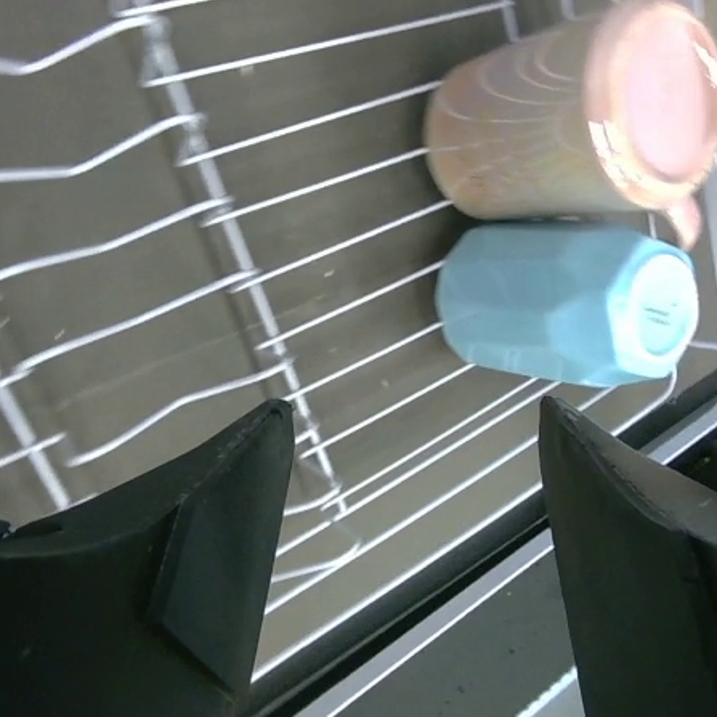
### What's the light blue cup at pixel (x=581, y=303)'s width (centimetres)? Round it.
7 centimetres

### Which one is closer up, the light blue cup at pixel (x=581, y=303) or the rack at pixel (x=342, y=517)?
the light blue cup

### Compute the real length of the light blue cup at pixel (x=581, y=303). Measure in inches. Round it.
5 inches

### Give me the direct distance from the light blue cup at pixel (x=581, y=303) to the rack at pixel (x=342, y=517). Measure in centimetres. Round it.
18 centimetres

